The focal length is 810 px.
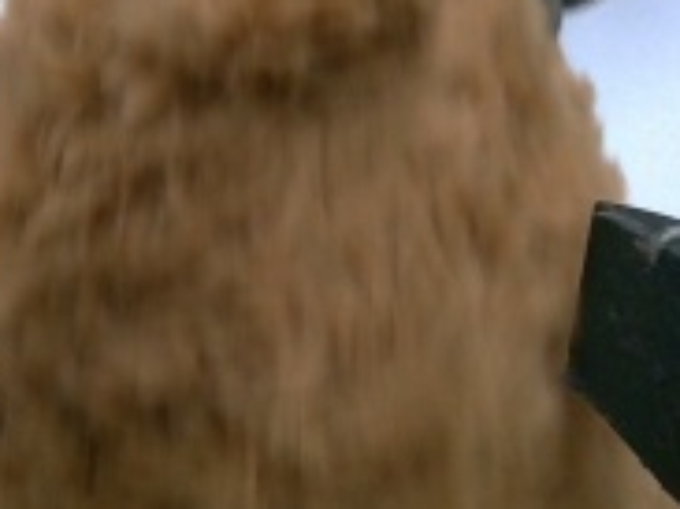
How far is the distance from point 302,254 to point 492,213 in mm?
26

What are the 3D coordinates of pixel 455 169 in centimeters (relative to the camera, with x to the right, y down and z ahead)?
(1.4, -1.1, 10.8)

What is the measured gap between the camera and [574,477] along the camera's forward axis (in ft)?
0.353

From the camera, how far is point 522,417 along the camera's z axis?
10.5 cm

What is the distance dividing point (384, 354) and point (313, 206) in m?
0.020

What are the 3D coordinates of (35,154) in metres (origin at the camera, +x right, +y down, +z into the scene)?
(-0.043, -0.014, 0.110)

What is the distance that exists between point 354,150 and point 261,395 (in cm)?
3.4

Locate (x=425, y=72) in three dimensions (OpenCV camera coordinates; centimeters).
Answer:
(1.1, -2.5, 11.1)

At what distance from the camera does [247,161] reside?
105 mm

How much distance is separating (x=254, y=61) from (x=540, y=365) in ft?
0.173

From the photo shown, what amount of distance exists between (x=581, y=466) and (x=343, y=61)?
0.059 m

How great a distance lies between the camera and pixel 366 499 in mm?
98

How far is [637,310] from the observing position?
94mm

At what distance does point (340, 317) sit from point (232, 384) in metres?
0.015

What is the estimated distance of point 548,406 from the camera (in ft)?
0.350

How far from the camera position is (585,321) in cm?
10.4

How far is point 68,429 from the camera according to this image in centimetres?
9.9

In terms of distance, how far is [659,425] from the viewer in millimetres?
93
